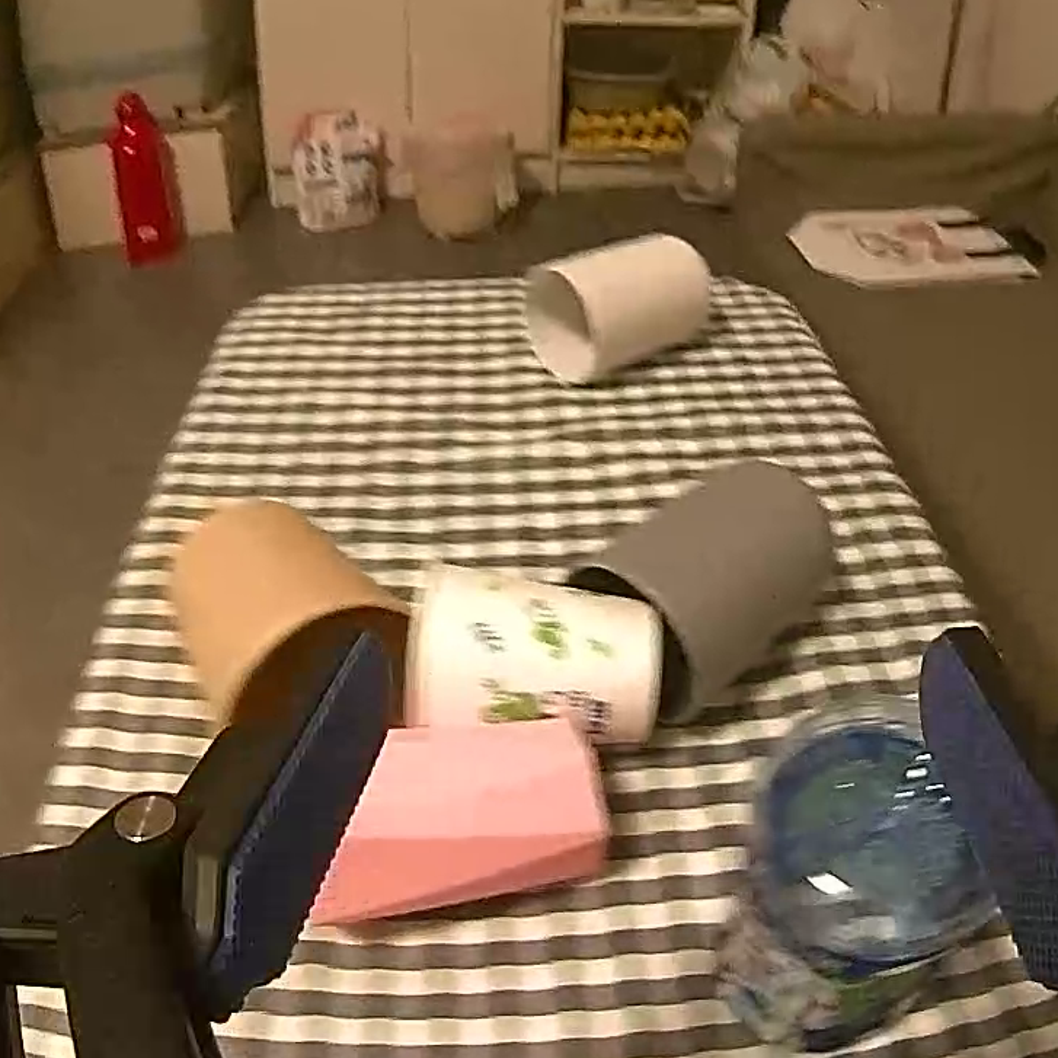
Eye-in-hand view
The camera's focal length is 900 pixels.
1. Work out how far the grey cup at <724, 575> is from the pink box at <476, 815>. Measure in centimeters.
12.6
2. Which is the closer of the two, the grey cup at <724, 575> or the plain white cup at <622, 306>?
grey cup
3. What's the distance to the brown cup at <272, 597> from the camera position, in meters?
0.265
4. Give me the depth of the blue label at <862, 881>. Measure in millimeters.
181
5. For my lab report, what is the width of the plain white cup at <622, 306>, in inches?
2.9
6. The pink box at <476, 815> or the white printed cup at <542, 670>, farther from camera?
white printed cup
